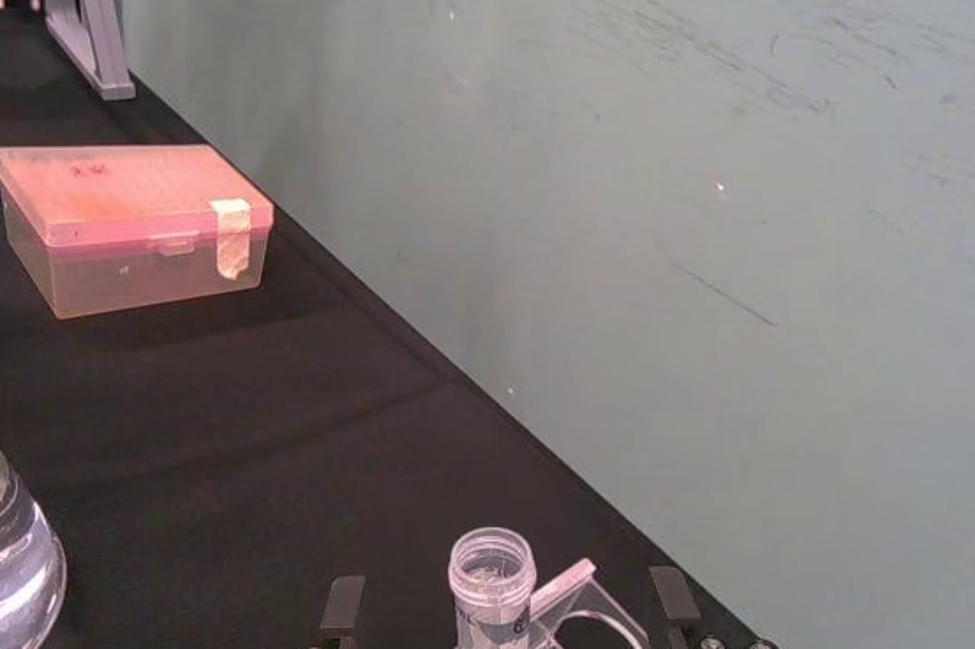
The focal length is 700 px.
Prompt: Which is at a greater distance from the camera, the pink lidded box or the test tube?
Response: The pink lidded box

Prompt: Distance from the test tube at pixel (494,605) to the pink lidded box at pixel (129,226)?
Response: 0.285m

Prompt: Can u tell how long the pink lidded box is
Response: 0.137m

